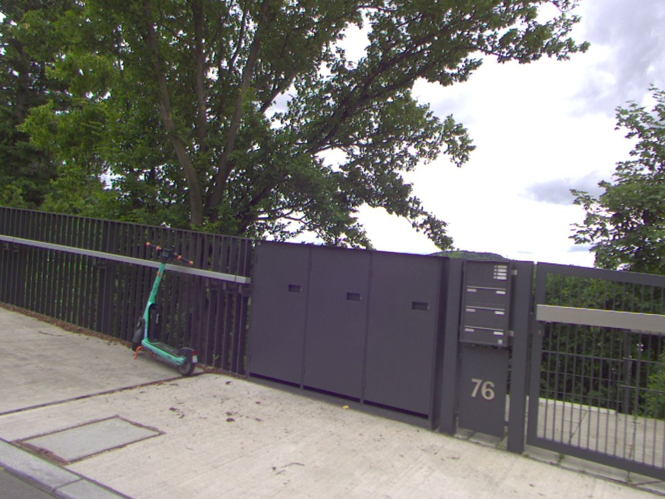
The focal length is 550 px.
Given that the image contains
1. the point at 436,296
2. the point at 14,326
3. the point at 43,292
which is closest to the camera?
the point at 436,296

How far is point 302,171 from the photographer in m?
6.40

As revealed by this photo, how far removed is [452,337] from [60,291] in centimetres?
555

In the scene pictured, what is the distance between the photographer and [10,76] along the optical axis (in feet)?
73.9

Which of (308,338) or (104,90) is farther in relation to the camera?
(104,90)

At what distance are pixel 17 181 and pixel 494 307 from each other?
21801 mm

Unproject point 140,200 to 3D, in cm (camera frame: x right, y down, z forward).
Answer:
(-314, -77, 931)

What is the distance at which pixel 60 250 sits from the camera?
7.42 m

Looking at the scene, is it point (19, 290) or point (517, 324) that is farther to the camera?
point (19, 290)

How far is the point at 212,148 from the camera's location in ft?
24.6

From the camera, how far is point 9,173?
22.2 m

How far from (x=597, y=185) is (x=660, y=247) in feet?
5.68

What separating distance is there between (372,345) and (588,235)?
22.4ft

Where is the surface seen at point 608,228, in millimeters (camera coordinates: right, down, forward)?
(4832, -354, 9285)

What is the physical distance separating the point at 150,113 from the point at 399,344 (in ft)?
17.4

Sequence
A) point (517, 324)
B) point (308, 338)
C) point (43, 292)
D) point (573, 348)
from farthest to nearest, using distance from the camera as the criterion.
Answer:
point (573, 348)
point (43, 292)
point (308, 338)
point (517, 324)

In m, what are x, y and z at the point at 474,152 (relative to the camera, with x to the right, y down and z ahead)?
(2.54, -1.67, 9.70)

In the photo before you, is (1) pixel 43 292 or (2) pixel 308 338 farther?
(1) pixel 43 292

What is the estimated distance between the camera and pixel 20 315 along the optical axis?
7.82m

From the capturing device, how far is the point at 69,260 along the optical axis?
762 cm

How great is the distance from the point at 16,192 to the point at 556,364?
58.9 ft

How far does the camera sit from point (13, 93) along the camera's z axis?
2631cm

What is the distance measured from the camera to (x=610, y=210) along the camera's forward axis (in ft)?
28.8
